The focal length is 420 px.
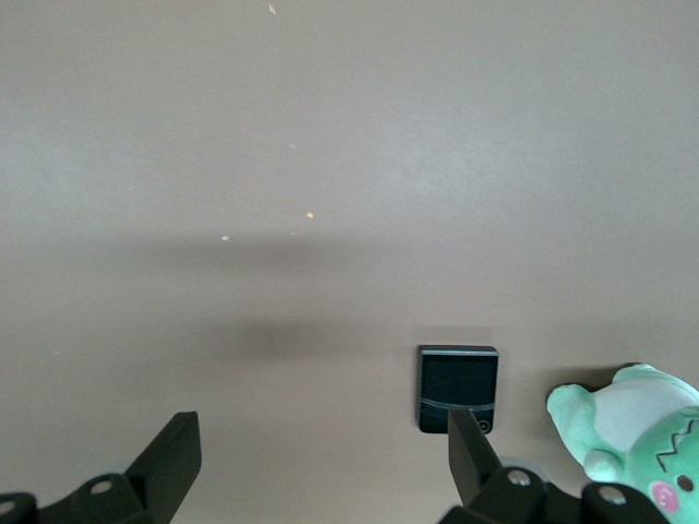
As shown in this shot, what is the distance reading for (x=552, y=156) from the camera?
369 millimetres

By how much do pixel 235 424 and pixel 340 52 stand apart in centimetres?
36.0

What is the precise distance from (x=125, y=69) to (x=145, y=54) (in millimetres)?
23

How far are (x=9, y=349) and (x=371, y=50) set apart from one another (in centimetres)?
44.6

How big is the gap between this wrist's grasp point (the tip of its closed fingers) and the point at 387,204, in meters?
0.248

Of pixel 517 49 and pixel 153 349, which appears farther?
pixel 153 349

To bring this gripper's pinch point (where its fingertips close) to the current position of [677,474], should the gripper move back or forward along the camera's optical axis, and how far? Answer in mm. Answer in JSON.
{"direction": "forward", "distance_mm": 88}

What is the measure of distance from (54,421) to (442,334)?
39.6 cm

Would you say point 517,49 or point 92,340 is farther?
point 92,340

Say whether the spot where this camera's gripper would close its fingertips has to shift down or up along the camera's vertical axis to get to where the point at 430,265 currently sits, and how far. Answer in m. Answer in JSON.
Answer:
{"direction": "up", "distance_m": 0.058}

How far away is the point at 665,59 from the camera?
355 mm

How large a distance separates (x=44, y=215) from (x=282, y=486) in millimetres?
348

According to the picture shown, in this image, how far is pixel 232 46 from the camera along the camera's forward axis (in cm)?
36.4

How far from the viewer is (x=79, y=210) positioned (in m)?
0.389

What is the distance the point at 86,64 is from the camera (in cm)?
37.0

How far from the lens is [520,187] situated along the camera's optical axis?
374 mm

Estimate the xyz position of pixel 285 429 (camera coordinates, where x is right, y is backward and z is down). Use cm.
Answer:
(-6.5, -41.4, 16.3)

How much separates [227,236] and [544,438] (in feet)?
1.179

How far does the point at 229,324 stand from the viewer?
0.401 metres

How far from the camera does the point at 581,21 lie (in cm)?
35.2

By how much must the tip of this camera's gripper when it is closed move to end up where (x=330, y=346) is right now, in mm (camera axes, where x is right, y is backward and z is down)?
(-10, -237, 19)

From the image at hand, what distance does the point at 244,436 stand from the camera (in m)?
0.417

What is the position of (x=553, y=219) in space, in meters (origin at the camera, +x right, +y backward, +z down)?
(0.181, -0.377, -0.039)

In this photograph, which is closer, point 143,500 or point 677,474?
point 143,500

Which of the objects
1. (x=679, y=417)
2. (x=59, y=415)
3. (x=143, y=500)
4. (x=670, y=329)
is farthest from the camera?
(x=59, y=415)

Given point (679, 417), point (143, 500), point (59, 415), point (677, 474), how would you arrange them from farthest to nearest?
point (59, 415), point (679, 417), point (677, 474), point (143, 500)

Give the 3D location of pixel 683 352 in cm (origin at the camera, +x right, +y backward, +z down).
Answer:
(30.9, -39.1, 8.3)
